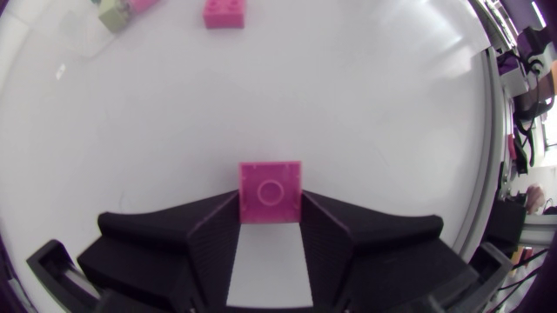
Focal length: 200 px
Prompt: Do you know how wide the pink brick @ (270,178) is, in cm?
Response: 3.1 cm

